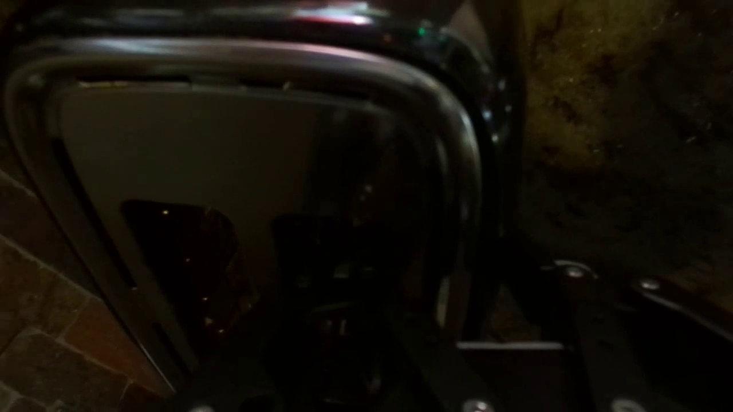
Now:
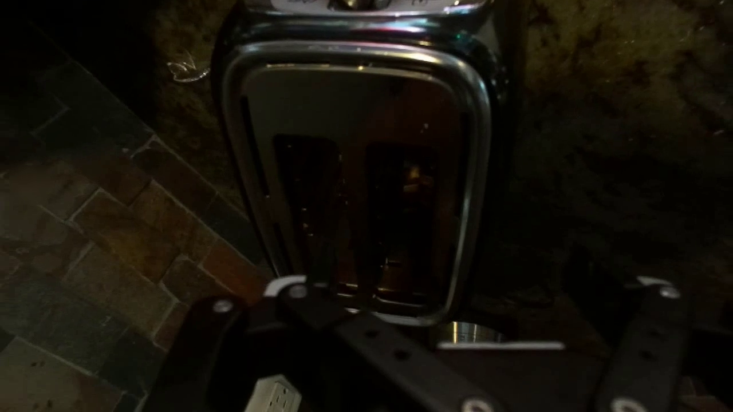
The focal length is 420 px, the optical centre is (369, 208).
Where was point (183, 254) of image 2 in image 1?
[32, 327]
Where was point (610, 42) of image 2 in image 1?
[574, 31]
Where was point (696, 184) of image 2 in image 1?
[666, 200]
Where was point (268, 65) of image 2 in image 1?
moved
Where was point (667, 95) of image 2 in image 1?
[636, 96]
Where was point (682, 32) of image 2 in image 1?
[655, 19]
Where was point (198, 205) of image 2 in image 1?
[61, 256]
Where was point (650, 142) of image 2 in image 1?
[617, 153]
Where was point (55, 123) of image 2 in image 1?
out of view
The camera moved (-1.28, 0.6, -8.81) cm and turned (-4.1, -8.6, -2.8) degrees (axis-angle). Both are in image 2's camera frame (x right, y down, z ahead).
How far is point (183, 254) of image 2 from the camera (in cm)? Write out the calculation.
In image 1: (32, 327)
Lens distortion: small
Corrected for the turn = (32, 327) rotated by (4.1, 8.6, 2.8) degrees = (125, 272)
Shift in x = 125 - 183 = -58 px
Pixels from centre = 125 - 369 = -244 px
Depth = (focal length * move right - pixels from centre * move ahead) / shift = (420 * (-1.28) - (-244) * (-8.81)) / (-58) = (-537.6 - 2149.64) / (-58) = -2687.24 / (-58) = 46.3 cm
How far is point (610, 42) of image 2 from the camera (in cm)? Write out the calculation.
In image 1: (574, 31)
Lens distortion: small
Corrected for the turn = (574, 31) rotated by (4.1, 8.6, 2.8) degrees = (679, -11)
Shift in x = 679 - 610 = 69 px
Pixels from centre = 679 - 369 = 310 px
Depth = (focal length * move right - pixels from centre * move ahead) / shift = (420 * (-1.28) - 310 * (-8.81)) / 69 = (-537.6 - (-2731.1)) / 69 = 2193.5 / 69 = 31.8 cm
